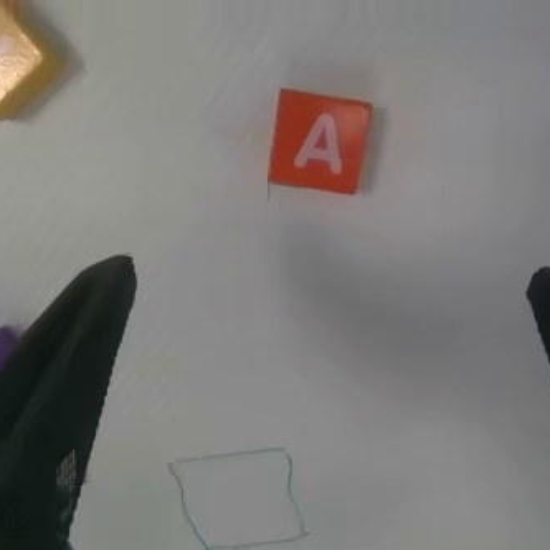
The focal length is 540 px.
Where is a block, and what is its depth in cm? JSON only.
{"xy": [321, 123], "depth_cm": 17.1}
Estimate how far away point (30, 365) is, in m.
0.090
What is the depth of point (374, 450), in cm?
22.4
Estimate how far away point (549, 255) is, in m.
0.200
